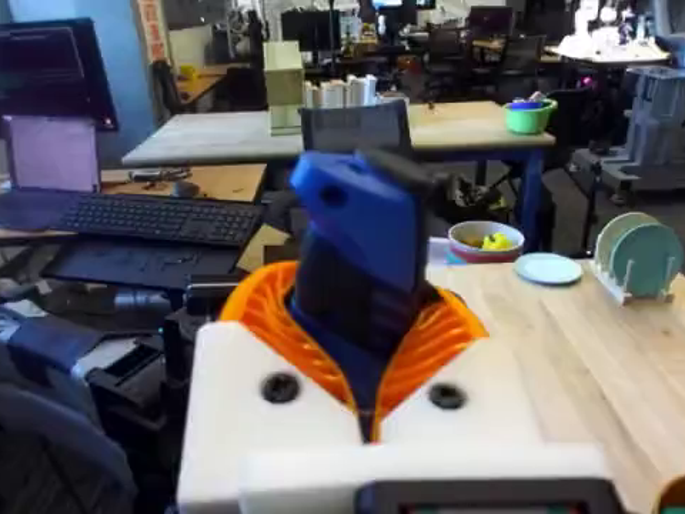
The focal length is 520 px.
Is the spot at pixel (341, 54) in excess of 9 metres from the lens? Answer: no
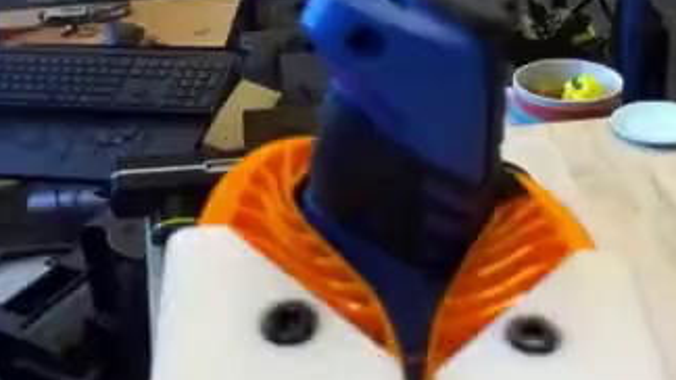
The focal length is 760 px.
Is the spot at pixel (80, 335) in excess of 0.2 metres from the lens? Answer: yes
